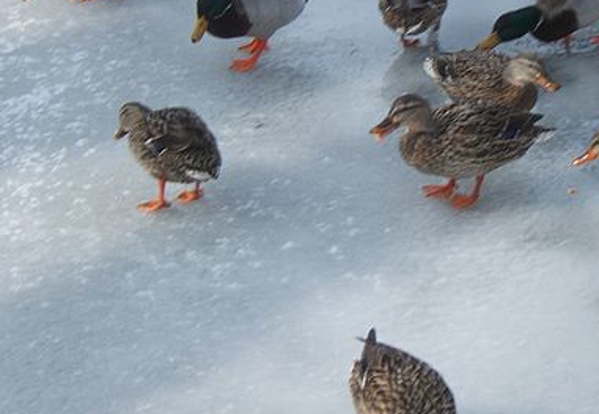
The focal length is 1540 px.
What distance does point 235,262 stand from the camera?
5.77 metres

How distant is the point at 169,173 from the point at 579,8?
204 cm

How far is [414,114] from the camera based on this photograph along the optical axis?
5.96 m

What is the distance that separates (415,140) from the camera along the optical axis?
590cm

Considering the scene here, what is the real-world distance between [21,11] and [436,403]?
151 inches

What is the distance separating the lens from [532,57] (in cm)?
643

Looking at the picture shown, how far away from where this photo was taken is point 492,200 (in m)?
6.00

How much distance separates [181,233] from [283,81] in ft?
4.06

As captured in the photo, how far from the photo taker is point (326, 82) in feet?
22.7

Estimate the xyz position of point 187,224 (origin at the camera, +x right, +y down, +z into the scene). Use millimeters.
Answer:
(-428, 66, 6022)

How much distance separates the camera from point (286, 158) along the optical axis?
636 cm

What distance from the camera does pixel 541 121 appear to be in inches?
253

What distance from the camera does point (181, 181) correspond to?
605 cm

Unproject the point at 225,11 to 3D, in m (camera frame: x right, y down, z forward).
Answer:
(-0.33, -0.86, 6.87)

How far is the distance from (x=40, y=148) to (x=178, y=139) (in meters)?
0.84

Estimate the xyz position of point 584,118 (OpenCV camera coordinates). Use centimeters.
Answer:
(120, -37, 642)

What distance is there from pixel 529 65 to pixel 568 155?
17.2 inches

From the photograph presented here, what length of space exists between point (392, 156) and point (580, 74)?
106 cm
